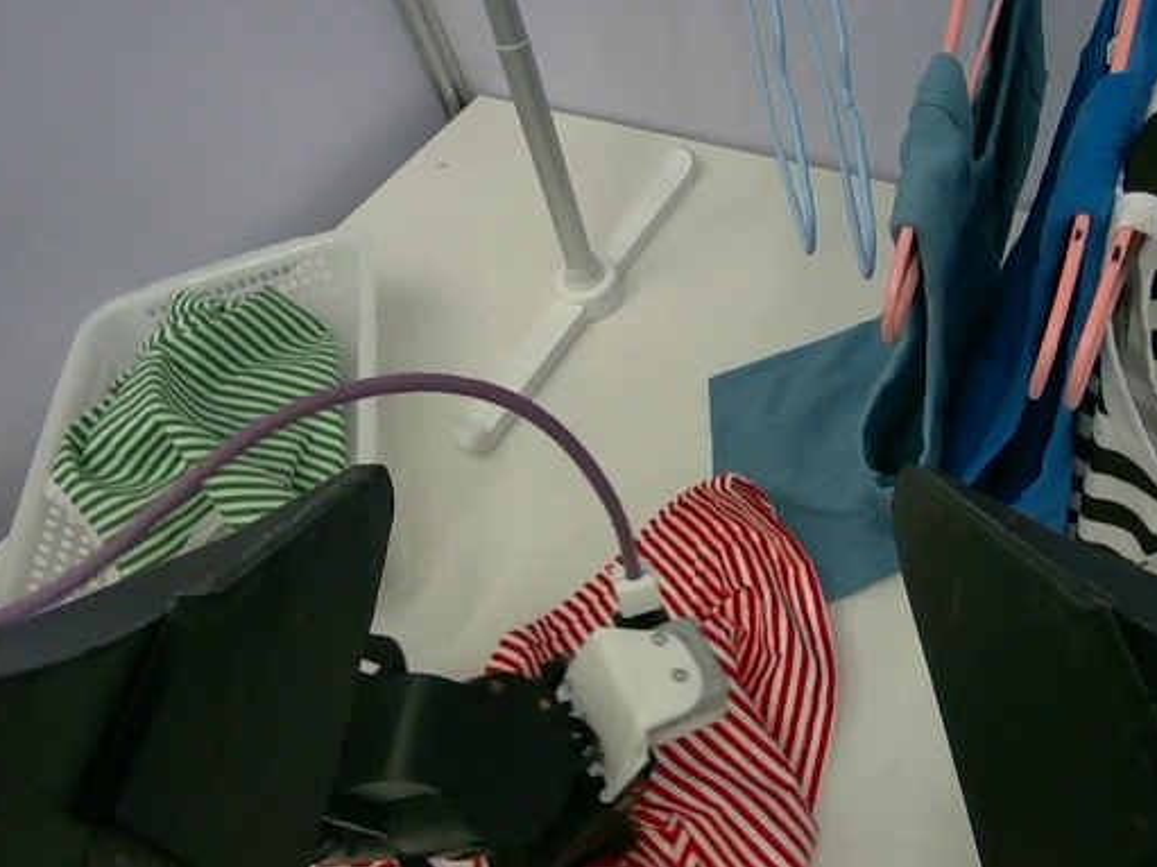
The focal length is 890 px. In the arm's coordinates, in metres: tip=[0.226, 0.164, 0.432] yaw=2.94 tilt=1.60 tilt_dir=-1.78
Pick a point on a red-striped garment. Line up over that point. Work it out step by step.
Red-striped garment: at (723, 813)
Where the gripper would land: below the image
Gap right in the image ≈ -0.042 m
Gap up in the image ≈ 0.054 m
Image right, in the arm's axes = (cos(yaw), sin(yaw)) = (cos(2.94), sin(2.94)) = (-0.980, 0.200)
Image up, in the arm's axes = (-sin(yaw), cos(yaw)) = (-0.200, -0.980)
Move = gap right × image right + gap up × image up = -0.042 × (-0.980, 0.200) + 0.054 × (-0.200, -0.980) = (0.030, -0.061) m
Goal = tip + move = (0.226, 0.164) + (0.030, -0.061) = (0.256, 0.103) m
Length of the move = √(0.030² + (-0.061)²) = 0.068 m
Lined up before moving (within 0.02 m)? 0.068 ≥ 0.02, so no
